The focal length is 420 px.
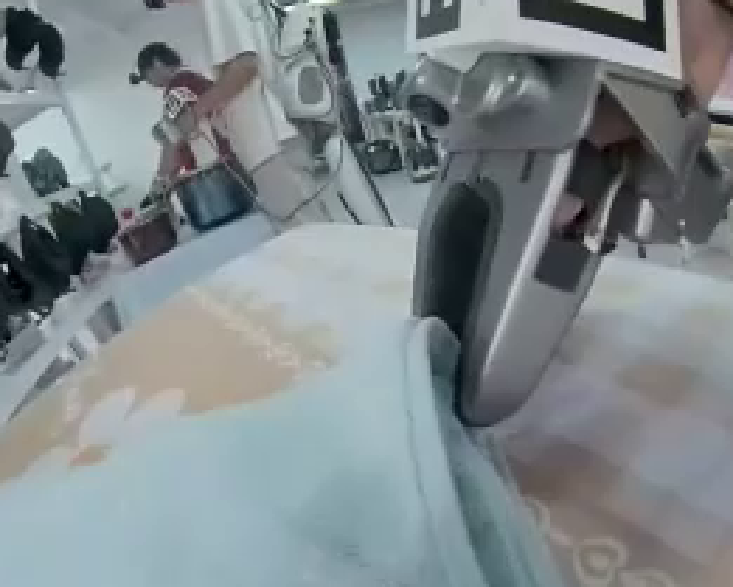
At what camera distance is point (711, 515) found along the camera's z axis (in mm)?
95

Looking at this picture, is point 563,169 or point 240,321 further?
point 240,321

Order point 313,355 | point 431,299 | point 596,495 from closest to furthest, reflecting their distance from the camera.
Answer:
point 596,495, point 431,299, point 313,355

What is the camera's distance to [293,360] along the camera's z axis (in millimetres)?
288

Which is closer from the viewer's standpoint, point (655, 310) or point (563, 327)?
point (563, 327)

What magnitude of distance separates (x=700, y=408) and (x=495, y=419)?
93mm

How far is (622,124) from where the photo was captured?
12.1cm

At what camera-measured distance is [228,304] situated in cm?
44.1

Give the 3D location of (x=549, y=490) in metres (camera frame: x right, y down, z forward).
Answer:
(0.064, 0.070, 0.132)

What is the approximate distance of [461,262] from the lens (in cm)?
19.1

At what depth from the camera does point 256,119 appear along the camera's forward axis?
1383 mm

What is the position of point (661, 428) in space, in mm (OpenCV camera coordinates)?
(118, 49, 137)

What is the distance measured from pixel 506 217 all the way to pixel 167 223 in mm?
1729

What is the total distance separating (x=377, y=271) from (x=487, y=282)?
0.240 m

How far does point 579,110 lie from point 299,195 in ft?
4.574

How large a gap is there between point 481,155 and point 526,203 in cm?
3.9

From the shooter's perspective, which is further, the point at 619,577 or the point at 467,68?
the point at 467,68

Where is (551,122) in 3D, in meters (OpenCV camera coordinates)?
(0.053, -0.057, 0.128)

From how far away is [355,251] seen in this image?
458 millimetres

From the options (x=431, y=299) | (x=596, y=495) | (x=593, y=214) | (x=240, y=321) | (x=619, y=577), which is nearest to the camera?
(x=619, y=577)

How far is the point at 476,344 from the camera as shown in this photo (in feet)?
0.490

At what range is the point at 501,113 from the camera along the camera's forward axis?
0.479 feet

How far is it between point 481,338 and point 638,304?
0.142 metres
